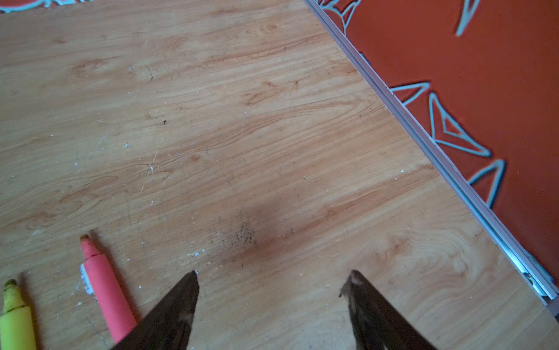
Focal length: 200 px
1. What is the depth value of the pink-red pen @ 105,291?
155 mm
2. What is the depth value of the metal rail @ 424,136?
313 mm
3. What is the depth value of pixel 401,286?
182 mm
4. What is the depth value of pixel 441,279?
187 mm
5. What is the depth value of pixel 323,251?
190 mm
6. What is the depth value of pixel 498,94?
229 mm
